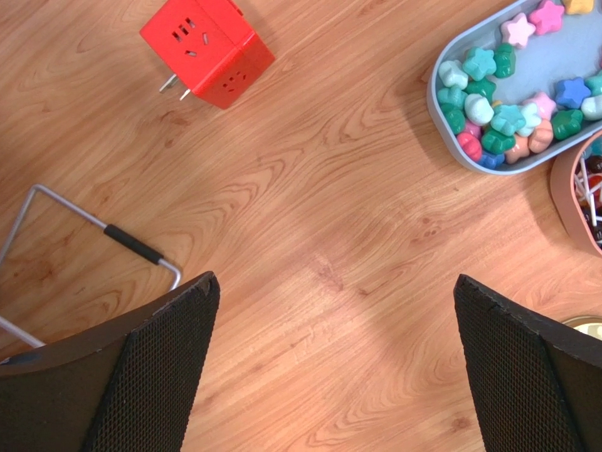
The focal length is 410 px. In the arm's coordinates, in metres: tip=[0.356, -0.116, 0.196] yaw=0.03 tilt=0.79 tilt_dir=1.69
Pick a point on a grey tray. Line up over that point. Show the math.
Grey tray: pixel (561, 55)
Where the gripper would land: (358, 233)
Gap right in the image ≈ 0.150 m
Gap up in the image ≈ 0.136 m
Image right, in the arm's axes = (cos(yaw), sin(yaw)) = (cos(0.03), sin(0.03)) = (1.000, 0.030)
Image up, in the arm's axes = (-sin(yaw), cos(yaw)) = (-0.030, 1.000)
Move = gap right × image right + gap up × image up = 0.150 × (1.000, 0.030) + 0.136 × (-0.030, 1.000) = (0.146, 0.141) m
New position = tip + move = (0.356, -0.116) + (0.146, 0.141) = (0.502, 0.025) m
Distance to move = √(0.146² + 0.141²) = 0.203 m
Lined up before moving (within 0.02 m)? 0.203 ≥ 0.02, so no
